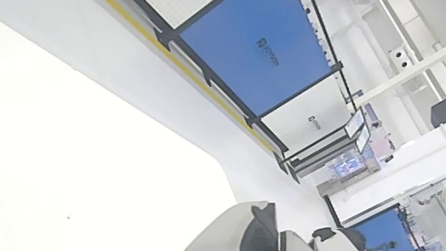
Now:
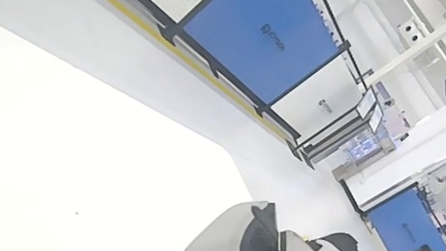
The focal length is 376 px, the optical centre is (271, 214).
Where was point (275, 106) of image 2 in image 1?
[265, 119]
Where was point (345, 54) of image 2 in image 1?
[337, 73]
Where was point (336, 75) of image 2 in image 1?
[327, 93]
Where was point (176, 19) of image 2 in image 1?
[173, 26]
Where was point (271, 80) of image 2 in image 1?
[264, 93]
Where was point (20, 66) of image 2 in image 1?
[19, 63]
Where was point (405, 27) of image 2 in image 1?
[396, 53]
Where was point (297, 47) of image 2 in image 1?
[291, 63]
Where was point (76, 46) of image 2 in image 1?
[70, 43]
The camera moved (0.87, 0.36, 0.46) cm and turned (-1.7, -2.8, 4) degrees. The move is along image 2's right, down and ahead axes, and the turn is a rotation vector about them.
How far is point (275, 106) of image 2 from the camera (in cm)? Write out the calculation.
Match in image 1: (265, 119)
Lens distortion: small
Corrected for the turn = (265, 119) rotated by (1.7, 2.8, -4) degrees = (276, 107)
Parallax in x = 276 − 275 = 1 px, too small to triangulate
Estimated depth ≈ 254.9 cm
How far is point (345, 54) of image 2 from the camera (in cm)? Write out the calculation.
Match in image 1: (337, 73)
Lens distortion: small
Corrected for the turn = (337, 73) rotated by (1.7, 2.8, -4) degrees = (346, 54)
Parallax in x = 346 − 345 = 1 px, too small to triangulate
Estimated depth ≈ 234.9 cm
